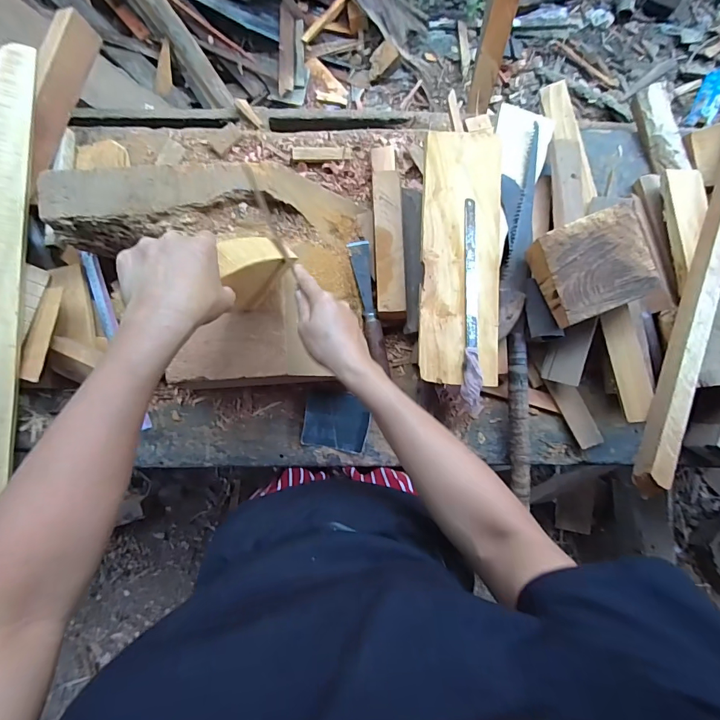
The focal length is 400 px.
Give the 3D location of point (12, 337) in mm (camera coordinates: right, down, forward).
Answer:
(-534, -34, 619)

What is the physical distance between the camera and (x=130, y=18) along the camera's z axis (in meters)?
1.321

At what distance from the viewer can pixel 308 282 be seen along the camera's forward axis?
0.469 metres

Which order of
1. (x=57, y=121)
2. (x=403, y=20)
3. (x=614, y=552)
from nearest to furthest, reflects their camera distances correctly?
(x=57, y=121)
(x=614, y=552)
(x=403, y=20)

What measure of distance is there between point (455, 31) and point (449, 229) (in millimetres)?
1240

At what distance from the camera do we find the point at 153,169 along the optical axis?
0.588 m

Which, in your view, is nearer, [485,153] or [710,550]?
[485,153]

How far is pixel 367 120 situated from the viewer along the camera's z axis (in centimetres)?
84.4

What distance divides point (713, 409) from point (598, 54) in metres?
1.402

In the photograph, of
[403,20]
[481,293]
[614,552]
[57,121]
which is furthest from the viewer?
[403,20]

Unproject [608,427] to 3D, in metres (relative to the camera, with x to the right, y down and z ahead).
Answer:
(0.448, 0.121, 0.726)

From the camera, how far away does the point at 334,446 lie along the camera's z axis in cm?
70.3

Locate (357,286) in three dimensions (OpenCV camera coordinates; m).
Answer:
(-0.004, -0.129, 0.705)

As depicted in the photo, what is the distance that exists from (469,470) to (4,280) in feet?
2.352

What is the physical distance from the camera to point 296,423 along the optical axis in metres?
0.710

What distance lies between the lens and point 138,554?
1.278 m

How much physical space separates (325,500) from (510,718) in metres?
0.293

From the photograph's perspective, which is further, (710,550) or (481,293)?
(710,550)

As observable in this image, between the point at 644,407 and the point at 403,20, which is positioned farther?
the point at 403,20

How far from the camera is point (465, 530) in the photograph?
346 millimetres

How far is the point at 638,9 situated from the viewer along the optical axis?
4.755 ft

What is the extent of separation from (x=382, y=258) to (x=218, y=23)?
140.1 cm

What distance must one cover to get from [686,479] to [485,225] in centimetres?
130.7
